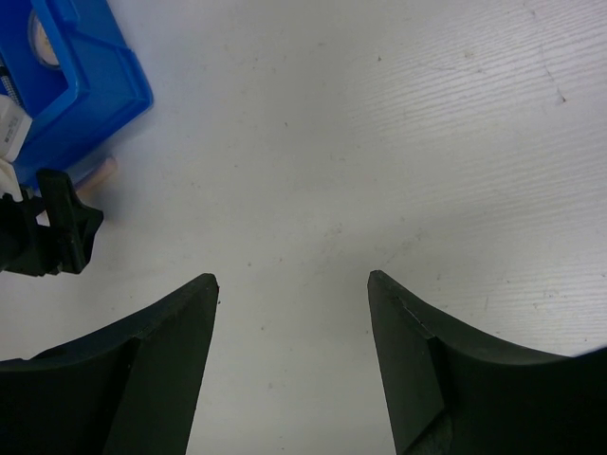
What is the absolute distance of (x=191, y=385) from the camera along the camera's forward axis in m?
0.12

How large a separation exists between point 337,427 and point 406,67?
0.31 meters

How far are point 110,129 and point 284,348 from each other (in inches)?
10.39

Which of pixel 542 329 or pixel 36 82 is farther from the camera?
pixel 36 82

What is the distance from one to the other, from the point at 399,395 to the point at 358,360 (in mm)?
233

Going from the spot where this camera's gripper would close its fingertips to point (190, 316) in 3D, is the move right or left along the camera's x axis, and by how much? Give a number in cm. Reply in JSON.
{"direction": "left", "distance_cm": 3.0}

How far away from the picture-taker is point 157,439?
0.295 ft

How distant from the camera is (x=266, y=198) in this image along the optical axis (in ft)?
1.07

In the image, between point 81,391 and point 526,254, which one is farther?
point 526,254

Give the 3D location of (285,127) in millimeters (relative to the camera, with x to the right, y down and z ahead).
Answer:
(-16, -84, 307)

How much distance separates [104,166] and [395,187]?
294mm

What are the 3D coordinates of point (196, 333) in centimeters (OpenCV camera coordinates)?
(-3.5, 3.3, 12.1)

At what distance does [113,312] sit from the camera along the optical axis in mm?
421

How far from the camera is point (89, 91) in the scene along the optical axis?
282 millimetres

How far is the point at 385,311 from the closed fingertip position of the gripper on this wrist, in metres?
0.04

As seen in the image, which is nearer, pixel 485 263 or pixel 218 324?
pixel 485 263

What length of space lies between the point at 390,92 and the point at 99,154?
298 mm

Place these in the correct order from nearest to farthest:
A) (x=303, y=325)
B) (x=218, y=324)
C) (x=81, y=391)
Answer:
(x=81, y=391), (x=303, y=325), (x=218, y=324)

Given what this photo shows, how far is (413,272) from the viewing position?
0.29m

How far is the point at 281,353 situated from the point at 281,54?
0.853 ft

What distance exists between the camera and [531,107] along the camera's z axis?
24.3 centimetres

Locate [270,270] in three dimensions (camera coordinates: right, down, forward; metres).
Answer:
(-0.031, 0.036, 0.337)

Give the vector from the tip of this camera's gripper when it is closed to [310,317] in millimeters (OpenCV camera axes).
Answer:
(10, 58, 183)

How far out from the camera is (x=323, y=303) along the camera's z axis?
0.33 m

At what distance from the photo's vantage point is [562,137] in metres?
0.24

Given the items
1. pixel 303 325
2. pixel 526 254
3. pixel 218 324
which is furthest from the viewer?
pixel 218 324

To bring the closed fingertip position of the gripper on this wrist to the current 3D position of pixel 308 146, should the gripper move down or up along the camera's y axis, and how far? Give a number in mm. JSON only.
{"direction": "up", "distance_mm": 87}
